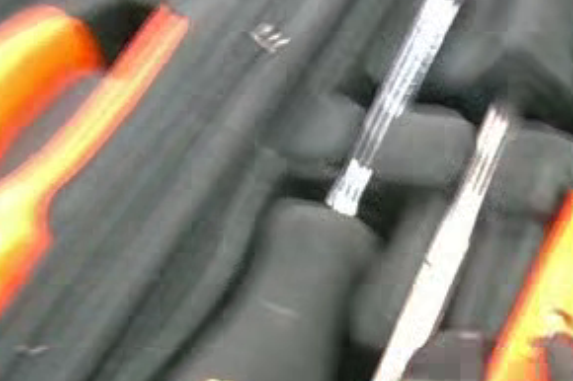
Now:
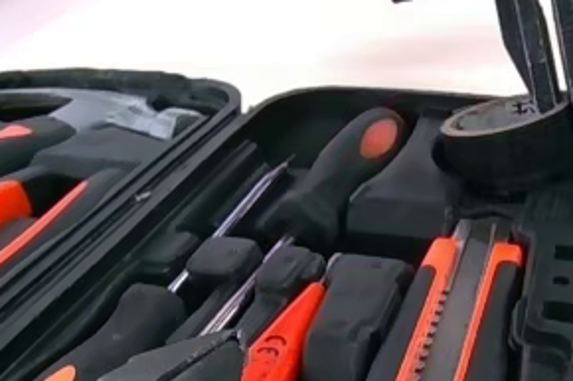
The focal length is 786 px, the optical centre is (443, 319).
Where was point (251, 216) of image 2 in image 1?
[438, 67]
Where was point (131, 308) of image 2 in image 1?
[296, 253]
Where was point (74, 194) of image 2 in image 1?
[162, 39]
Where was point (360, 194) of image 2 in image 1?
out of view
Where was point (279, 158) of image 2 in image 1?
out of view
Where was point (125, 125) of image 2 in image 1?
out of view
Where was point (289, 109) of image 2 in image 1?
out of view
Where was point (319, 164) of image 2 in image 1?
out of view
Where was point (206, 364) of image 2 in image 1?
on the gripper
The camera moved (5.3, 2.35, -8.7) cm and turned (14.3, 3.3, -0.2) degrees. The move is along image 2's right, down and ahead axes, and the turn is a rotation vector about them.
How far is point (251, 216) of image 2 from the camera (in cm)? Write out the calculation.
Same point in image 1: (438, 67)
Lens distortion: small
Corrected for the turn = (438, 67) rotated by (-14.3, -3.3, 0.2) degrees = (394, 271)
Disparity in x = 394 − 251 = 143 px
Pixels from centre = 394 − 443 = -49 px
Depth = (focal length × move right − pixels from centre × move ahead) ÷ disparity = (786 × 5.3 − (-49) × (-8.7)) ÷ 143 = (4165.8 − 426.3) ÷ 143 = 3739.5 ÷ 143 = 26.2 cm
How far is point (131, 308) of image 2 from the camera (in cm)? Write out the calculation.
Same point in image 1: (296, 253)
Lens distortion: small
Corrected for the turn = (296, 253) rotated by (-14.3, -3.3, 0.2) degrees = (246, 450)
Disparity in y = 450 − 308 = 142 px
Pixels from centre = 450 − 319 = 131 px
Depth = (focal length × move down − pixels from centre × move ahead) ÷ disparity = (786 × 2.35 − 131 × (-8.7)) ÷ 142 = (1847.1 − (-1139.7)) ÷ 142 = 2986.8 ÷ 142 = 21.0 cm
